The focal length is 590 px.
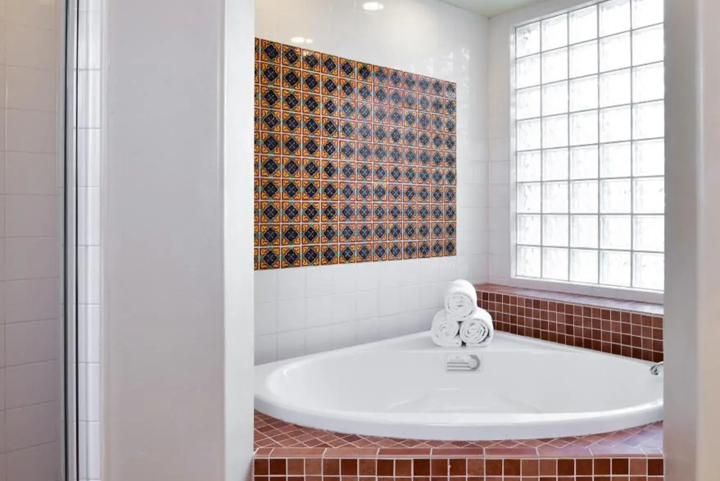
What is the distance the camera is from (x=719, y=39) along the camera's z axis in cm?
131

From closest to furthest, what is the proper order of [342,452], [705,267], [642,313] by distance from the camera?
[705,267] < [342,452] < [642,313]

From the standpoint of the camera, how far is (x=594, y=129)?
296cm

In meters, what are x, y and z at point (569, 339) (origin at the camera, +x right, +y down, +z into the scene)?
(1.02, 0.48, 2.76)

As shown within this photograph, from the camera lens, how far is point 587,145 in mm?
3003

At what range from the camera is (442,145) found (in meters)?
3.30

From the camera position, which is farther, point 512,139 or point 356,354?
point 512,139

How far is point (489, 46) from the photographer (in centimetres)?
349

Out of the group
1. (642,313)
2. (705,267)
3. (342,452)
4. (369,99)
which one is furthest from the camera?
(369,99)

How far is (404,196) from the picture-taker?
10.4ft

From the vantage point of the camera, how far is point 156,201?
5.06 ft

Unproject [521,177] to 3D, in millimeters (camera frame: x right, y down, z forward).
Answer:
(969, -378, 3395)

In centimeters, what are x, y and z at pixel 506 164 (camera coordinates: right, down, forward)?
(89, -46, 343)

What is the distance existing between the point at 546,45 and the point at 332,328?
1965 mm

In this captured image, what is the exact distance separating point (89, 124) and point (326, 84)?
1.46 metres

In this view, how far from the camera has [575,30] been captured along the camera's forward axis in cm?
305

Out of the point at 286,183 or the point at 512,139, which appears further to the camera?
the point at 512,139

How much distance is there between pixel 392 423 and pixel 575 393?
1.16 meters

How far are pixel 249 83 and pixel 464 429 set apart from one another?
1.16 m

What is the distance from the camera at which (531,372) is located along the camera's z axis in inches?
107

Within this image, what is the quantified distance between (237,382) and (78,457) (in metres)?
0.40

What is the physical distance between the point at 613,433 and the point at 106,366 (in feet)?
4.72
